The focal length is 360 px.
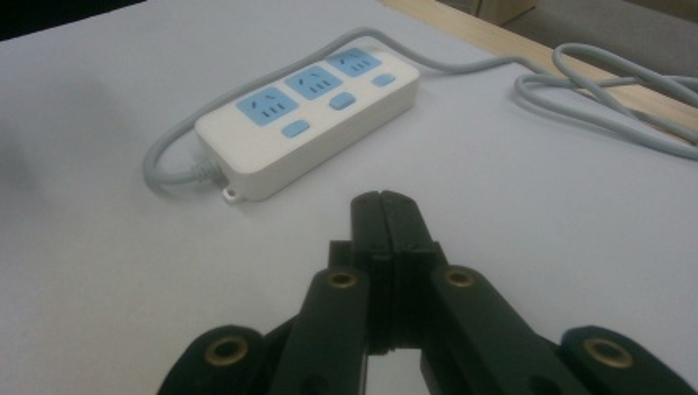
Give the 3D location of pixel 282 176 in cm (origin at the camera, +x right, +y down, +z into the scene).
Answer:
(-4.3, -1.3, 23.4)

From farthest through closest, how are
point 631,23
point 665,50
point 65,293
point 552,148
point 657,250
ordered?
point 631,23 → point 665,50 → point 552,148 → point 657,250 → point 65,293

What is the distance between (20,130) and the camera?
10.83 inches

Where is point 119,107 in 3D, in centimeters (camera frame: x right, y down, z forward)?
(-19.0, -7.4, 29.5)

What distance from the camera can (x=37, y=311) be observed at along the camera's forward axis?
0.619ft

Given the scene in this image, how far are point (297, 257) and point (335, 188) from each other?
5.7cm

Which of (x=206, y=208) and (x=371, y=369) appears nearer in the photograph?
(x=371, y=369)

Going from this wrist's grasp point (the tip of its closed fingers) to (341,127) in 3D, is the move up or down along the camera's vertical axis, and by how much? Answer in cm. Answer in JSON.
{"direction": "up", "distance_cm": 5.5}

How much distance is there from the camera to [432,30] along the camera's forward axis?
381 millimetres

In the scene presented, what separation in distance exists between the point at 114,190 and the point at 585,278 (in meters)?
0.30

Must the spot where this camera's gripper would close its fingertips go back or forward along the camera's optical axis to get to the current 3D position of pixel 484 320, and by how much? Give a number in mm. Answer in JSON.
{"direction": "back", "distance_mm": 53}

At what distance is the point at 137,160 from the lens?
0.847ft

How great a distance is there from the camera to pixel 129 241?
216mm

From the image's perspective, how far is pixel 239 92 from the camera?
0.965 feet

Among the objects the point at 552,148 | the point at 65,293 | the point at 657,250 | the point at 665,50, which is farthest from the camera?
the point at 665,50

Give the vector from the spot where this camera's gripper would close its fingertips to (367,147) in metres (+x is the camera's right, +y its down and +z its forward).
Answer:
(0.006, -0.044, 0.157)

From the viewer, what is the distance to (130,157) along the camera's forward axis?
10.25 inches

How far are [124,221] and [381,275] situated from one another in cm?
20.7

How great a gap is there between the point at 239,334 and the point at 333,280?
0.069 ft

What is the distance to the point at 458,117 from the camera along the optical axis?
29.2cm

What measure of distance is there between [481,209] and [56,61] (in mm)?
399

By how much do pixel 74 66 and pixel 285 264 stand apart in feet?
0.97

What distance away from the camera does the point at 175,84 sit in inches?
12.44

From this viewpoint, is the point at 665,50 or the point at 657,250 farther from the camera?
the point at 665,50

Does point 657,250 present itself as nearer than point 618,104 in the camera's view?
Yes

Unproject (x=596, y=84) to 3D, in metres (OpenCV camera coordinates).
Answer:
(0.218, -0.099, 0.312)

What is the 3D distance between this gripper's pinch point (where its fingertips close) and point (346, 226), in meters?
0.11
